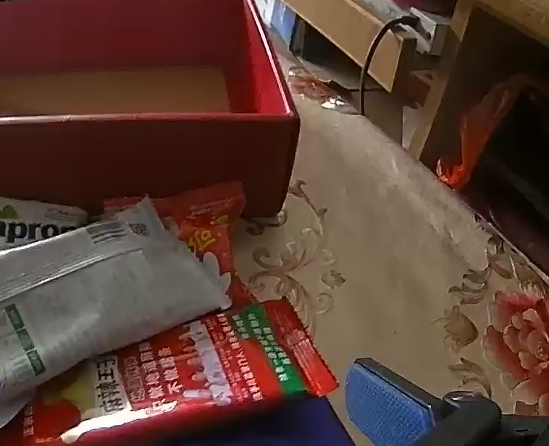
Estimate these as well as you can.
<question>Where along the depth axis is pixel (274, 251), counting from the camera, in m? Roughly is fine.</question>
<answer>About 0.29 m from the camera.</answer>
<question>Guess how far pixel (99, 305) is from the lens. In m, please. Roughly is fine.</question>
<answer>About 0.21 m from the camera.</answer>
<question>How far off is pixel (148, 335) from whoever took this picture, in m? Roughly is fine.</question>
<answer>Roughly 0.22 m from the viewpoint.</answer>
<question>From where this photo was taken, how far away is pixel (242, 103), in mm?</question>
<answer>Pixel (242, 103) sits about 367 mm away.</answer>
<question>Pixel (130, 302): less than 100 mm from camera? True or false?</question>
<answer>false</answer>
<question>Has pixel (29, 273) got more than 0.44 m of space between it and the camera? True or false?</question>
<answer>false</answer>
